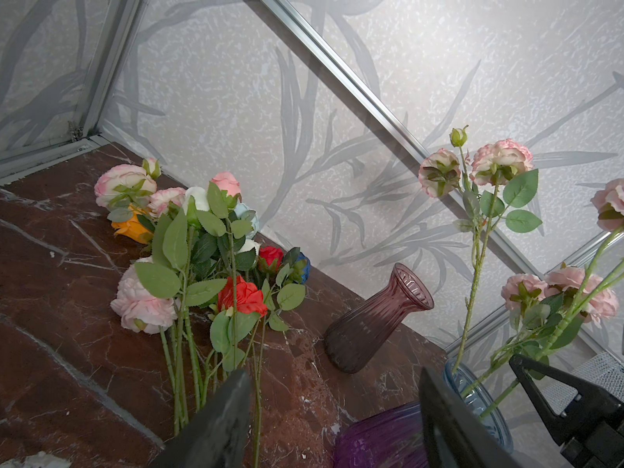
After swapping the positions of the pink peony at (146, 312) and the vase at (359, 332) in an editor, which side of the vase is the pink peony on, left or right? Right
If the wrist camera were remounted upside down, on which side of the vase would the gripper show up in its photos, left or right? Right
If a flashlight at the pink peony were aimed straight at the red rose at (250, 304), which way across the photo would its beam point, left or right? Right
